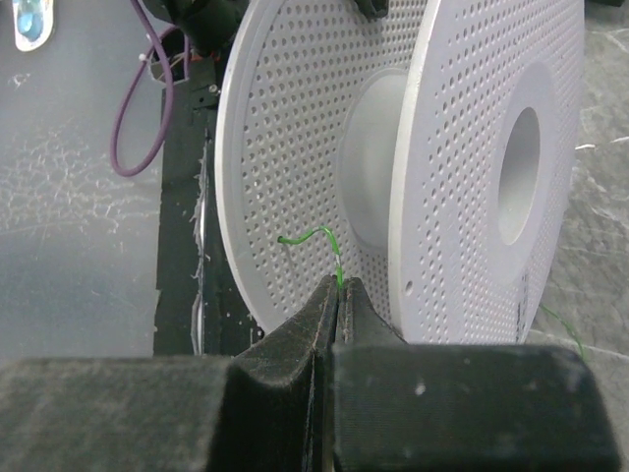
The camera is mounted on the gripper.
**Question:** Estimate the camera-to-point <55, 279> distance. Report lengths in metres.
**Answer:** Its depth is about 0.515 m.

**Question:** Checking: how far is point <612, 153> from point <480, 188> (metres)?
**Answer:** I get 0.277 m.

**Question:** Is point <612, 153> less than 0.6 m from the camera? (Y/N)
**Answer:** Y

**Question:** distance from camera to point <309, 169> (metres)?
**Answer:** Approximately 0.169 m.

